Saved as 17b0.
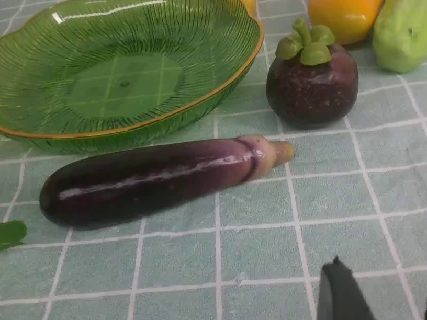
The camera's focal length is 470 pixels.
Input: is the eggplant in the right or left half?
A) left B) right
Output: A
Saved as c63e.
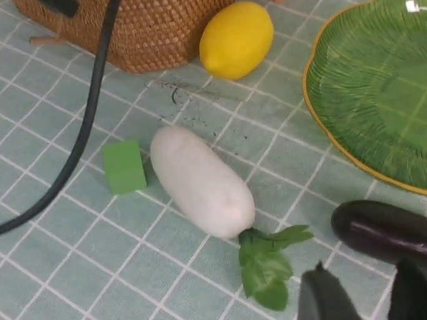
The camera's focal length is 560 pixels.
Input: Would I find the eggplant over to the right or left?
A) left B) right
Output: B
